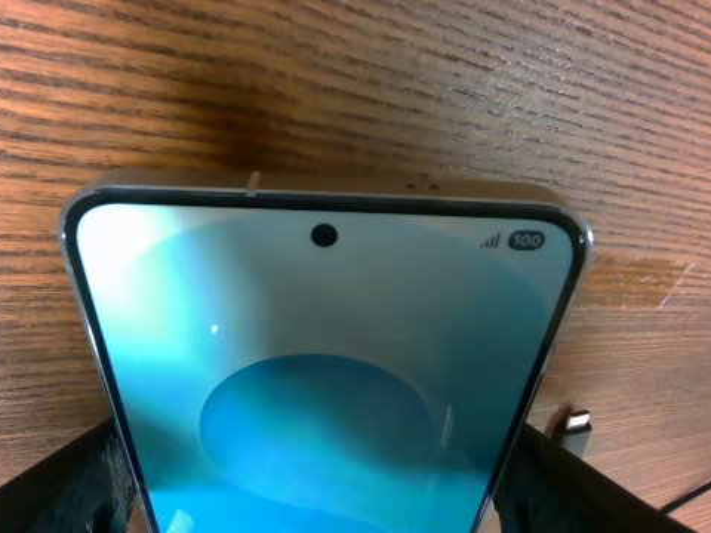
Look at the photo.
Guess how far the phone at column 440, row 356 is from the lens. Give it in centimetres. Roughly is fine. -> It's 7 centimetres away.
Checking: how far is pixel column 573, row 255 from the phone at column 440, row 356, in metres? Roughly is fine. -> They're about 0.02 metres apart.
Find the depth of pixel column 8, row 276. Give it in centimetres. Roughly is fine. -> That's 7 centimetres.
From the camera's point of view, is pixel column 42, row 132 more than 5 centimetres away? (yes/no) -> yes
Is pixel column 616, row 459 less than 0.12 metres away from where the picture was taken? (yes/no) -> no
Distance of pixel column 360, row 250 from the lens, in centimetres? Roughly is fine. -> Somewhere near 6 centimetres.
